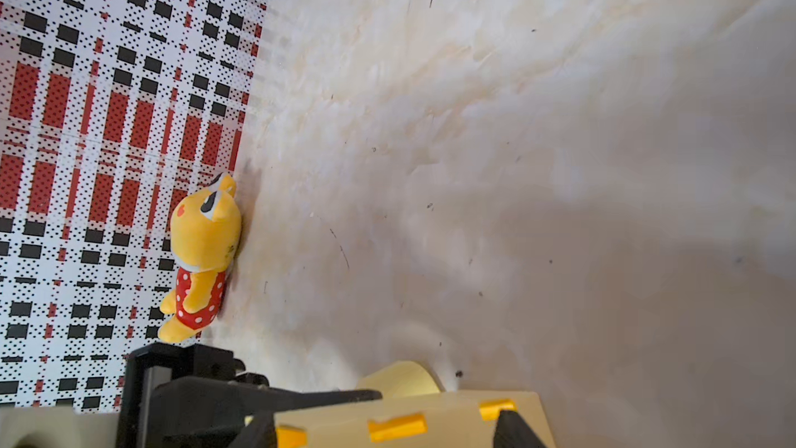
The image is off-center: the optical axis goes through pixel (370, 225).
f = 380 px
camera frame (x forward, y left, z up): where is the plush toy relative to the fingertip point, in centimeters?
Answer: (36.6, 21.5, 5.8)
